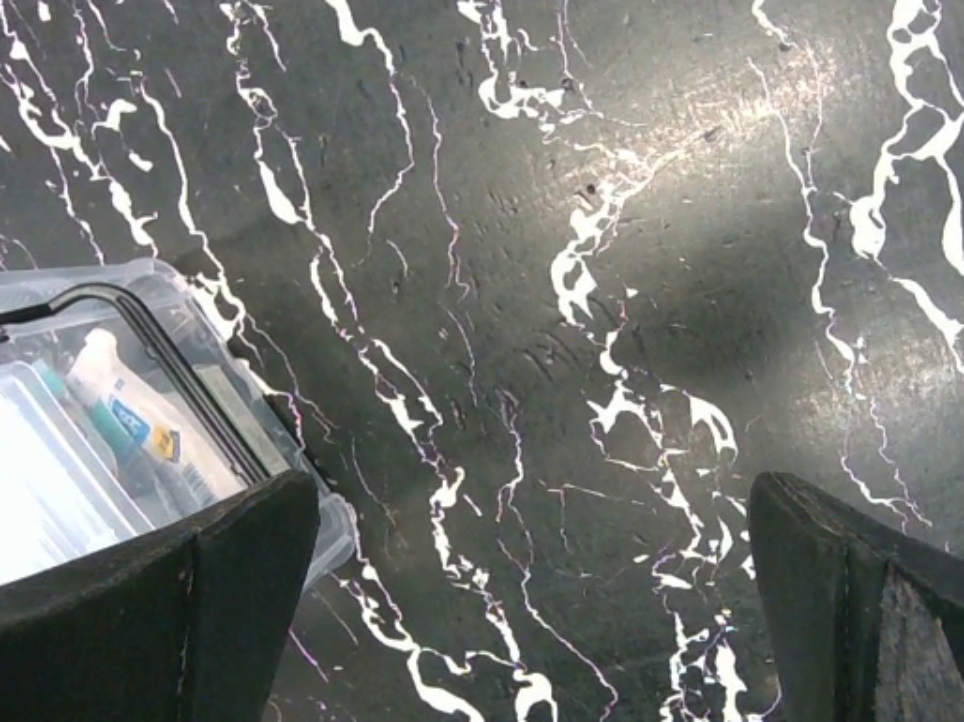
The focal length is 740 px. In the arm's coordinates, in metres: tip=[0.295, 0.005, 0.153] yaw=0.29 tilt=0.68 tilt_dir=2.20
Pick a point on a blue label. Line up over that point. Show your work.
Blue label: at (139, 430)
Spot straight below the gripper: (635, 357)
Gap right in the picture ~ -0.146 m
Gap up in the picture ~ -0.015 m
Picture right, in the arm's axes = (cos(yaw), sin(yaw)) = (cos(0.29), sin(0.29)) = (0.958, 0.286)
Picture up, in the arm's axes = (-sin(yaw), cos(yaw)) = (-0.286, 0.958)
Move = gap right * picture right + gap up * picture up = -0.146 * (0.958, 0.286) + (-0.015) * (-0.286, 0.958) = (-0.136, -0.056) m
Goal = tip + move = (0.295, 0.005) + (-0.136, -0.056) = (0.159, -0.051) m
Length of the move = sqrt((-0.136)**2 + (-0.056)**2) = 0.147 m
Lined up before the move (within 0.02 m)? 0.147 >= 0.02, so no
